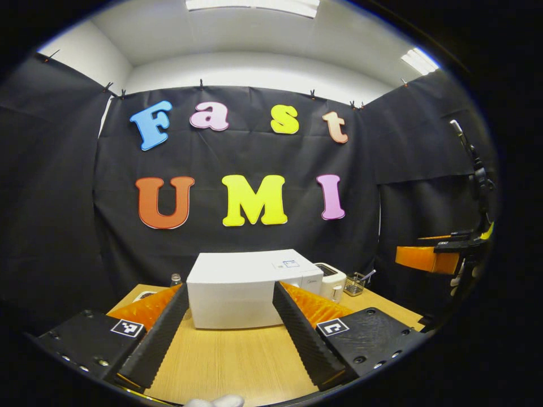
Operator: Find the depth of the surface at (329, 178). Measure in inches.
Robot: 40.8 inches
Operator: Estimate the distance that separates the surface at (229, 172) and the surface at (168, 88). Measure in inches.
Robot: 30.1 inches
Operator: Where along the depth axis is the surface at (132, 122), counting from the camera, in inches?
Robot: 26.9 inches
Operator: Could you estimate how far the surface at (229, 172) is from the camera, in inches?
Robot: 35.3 inches
